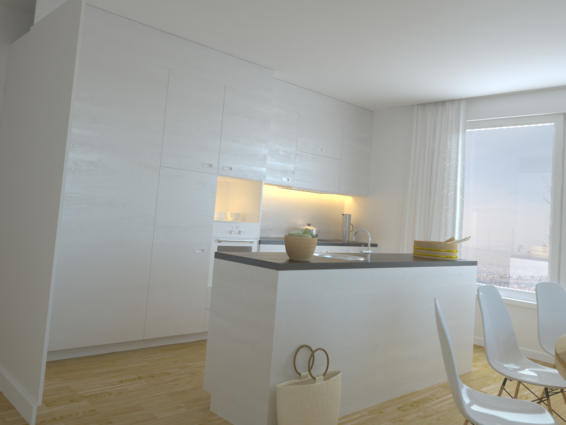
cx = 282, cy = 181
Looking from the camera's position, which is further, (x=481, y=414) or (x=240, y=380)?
(x=240, y=380)

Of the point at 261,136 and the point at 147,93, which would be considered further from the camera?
the point at 261,136

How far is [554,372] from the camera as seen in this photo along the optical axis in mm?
2708

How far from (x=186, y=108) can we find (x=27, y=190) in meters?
1.61

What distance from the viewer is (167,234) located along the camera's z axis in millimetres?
4227

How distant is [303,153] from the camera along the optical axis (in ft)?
18.6

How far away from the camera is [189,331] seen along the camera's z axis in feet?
14.4

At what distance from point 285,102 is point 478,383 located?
10.9ft

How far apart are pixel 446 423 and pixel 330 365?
0.84 meters

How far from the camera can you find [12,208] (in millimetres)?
3322

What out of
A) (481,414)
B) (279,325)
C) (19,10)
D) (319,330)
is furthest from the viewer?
(19,10)

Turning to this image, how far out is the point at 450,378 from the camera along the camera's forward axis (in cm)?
198

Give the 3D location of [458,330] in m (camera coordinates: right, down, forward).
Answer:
(1.46, 1.23, 4.07)

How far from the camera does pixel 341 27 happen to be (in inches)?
150

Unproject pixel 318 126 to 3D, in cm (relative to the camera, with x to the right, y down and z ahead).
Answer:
(43, -66, 584)

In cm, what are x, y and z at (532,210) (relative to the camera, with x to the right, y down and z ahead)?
(259, 30, 508)

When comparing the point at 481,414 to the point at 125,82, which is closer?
the point at 481,414

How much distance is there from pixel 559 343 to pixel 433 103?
4.07 meters

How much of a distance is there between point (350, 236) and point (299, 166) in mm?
1552

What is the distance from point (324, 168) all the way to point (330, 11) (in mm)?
2605

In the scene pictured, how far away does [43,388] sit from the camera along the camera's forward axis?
3118 mm

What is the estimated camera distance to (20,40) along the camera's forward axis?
371cm

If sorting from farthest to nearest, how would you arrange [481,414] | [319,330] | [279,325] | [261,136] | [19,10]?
[261,136] > [19,10] > [319,330] > [279,325] > [481,414]
